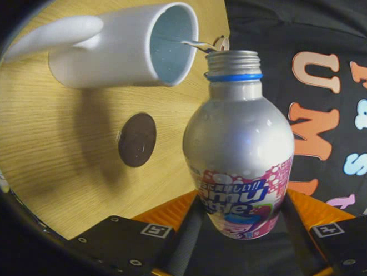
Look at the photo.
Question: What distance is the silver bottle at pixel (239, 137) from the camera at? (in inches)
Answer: about 3.3 in

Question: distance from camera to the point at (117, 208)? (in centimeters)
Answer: about 23.6 cm

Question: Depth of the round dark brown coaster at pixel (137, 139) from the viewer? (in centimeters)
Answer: about 27.4 cm

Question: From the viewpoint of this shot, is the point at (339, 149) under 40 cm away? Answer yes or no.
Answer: no

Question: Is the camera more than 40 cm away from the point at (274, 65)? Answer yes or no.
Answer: yes

